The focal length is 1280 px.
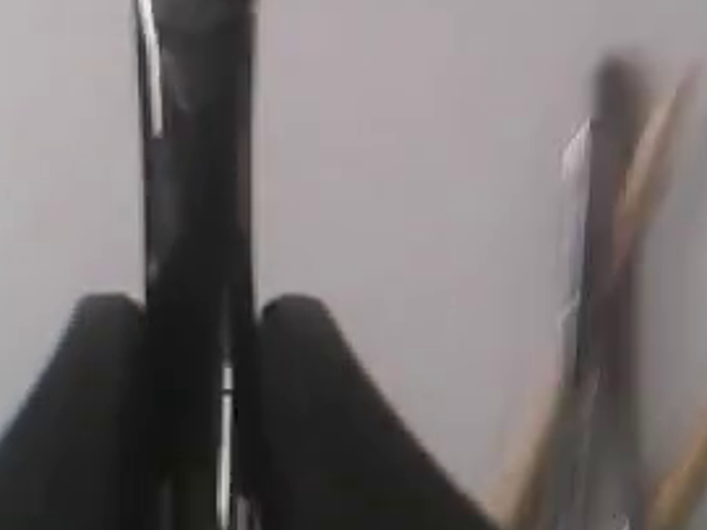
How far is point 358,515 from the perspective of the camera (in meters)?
0.085

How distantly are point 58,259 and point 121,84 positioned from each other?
49mm

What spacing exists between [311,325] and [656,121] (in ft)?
0.775

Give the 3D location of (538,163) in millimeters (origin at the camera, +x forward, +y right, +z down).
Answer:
(331, 46, -26)

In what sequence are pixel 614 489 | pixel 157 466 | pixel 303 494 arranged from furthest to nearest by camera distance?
pixel 614 489, pixel 157 466, pixel 303 494

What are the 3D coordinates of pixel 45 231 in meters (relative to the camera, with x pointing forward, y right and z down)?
(0.334, -0.081, -0.008)

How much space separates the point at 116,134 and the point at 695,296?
0.150 m

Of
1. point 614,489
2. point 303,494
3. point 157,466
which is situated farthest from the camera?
point 614,489

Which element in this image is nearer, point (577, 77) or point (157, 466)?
point (157, 466)

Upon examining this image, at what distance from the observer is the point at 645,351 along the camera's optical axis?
1.076ft

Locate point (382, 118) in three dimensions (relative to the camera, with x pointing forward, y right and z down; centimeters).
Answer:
(33.2, 0.8, -3.8)

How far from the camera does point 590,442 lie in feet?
1.066

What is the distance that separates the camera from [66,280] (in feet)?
1.092

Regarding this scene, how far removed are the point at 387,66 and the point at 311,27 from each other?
0.073ft

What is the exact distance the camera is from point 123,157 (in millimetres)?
334

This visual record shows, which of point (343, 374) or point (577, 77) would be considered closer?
point (343, 374)

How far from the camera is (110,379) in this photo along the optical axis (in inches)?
4.02

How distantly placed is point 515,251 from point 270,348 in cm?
22.5

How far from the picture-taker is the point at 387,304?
0.329 meters

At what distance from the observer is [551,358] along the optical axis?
32.6 cm

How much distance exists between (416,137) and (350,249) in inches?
1.31

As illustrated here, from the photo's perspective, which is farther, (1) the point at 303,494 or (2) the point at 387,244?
(2) the point at 387,244

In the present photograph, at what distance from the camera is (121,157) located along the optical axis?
334mm
